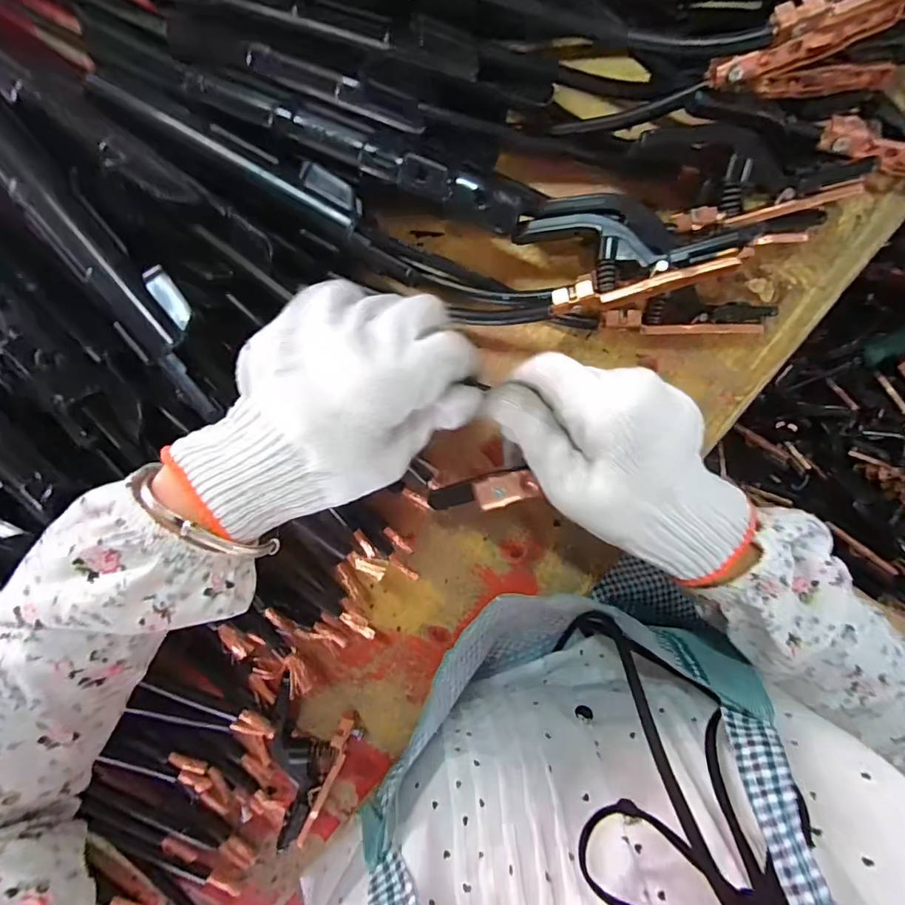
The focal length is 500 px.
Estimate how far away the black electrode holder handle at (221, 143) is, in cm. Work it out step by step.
Edge pixels: (87, 89), (358, 214)
Physical span ≈ 16.3 cm
Apparent span = sqrt((358 - 87)^2 + (214 - 89)^2) = 298 px
Distance = focal length * physical span / apparent span = 500 * 16.3 / 298 = 27.3 cm
